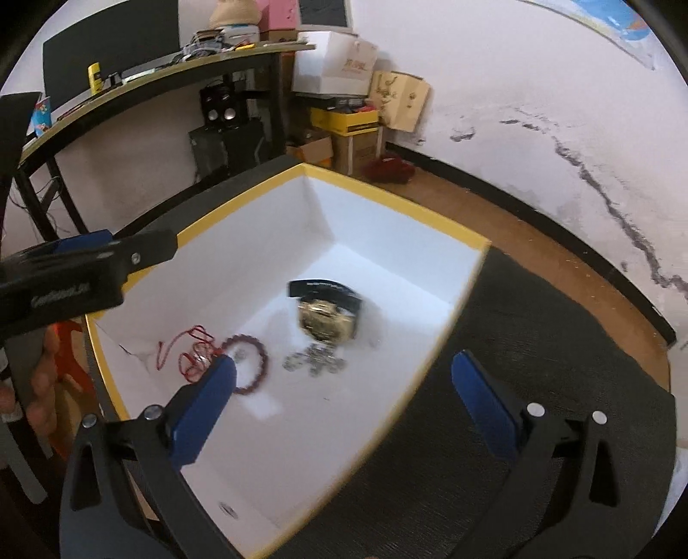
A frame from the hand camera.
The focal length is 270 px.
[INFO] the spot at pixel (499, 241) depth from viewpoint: 111.9 centimetres
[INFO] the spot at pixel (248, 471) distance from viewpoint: 18.0 centimetres
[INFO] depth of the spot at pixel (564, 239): 109.8 centimetres
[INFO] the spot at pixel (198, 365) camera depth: 24.1 centimetres
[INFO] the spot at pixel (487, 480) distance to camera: 17.2 centimetres
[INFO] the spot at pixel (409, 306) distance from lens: 30.2 centimetres
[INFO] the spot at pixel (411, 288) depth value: 31.8 centimetres
